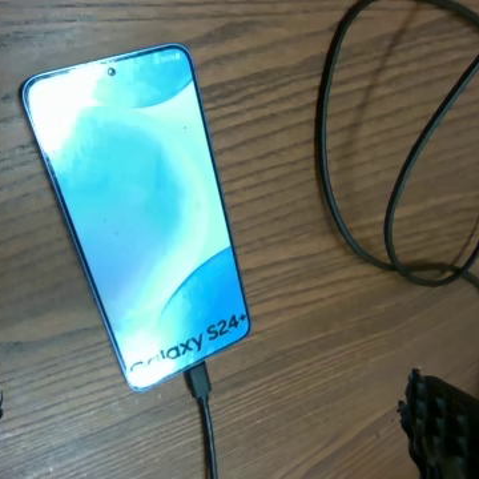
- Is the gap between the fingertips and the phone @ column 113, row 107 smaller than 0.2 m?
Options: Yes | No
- Yes
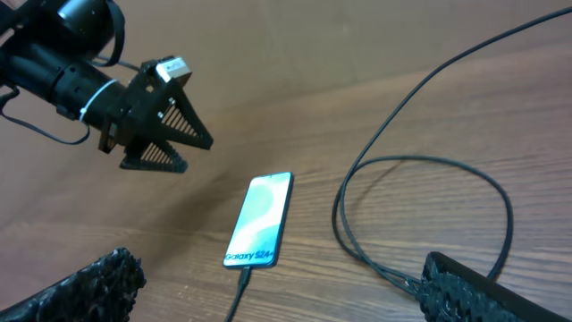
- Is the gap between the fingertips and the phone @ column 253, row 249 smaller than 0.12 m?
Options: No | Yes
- No
